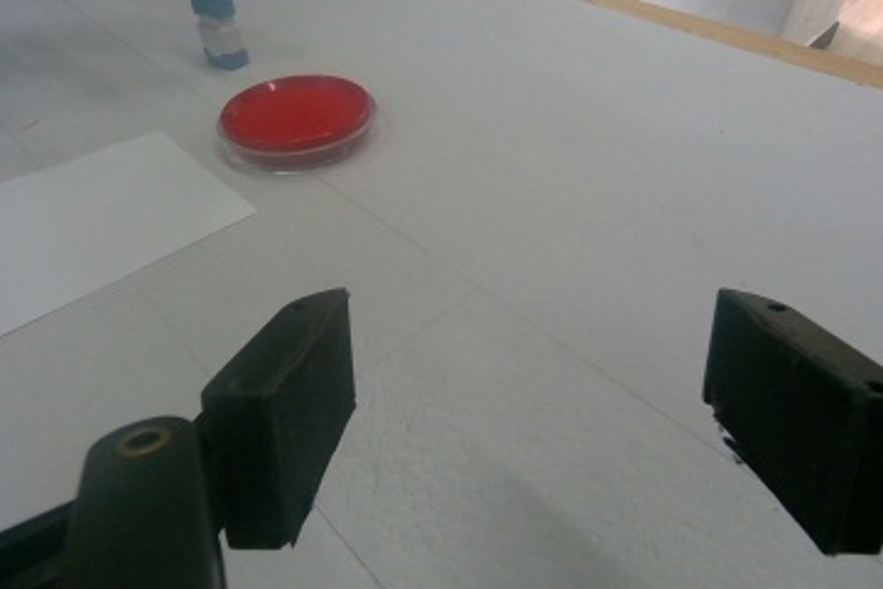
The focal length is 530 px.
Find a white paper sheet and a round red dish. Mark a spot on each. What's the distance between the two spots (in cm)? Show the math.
White paper sheet: at (64, 227), depth ≈ 22.7 cm
Round red dish: at (298, 119), depth ≈ 26.8 cm
Offset across the image ≈ 10.5 cm
Depth offset = 26.8 − 22.7 = 4.1 cm
Total distance = √(offset across the image² + depth offset²) = √(10.5² + 4.1²) = 11.3 cm
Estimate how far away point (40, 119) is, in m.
0.293
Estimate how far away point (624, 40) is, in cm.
37.7
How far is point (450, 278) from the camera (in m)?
0.208
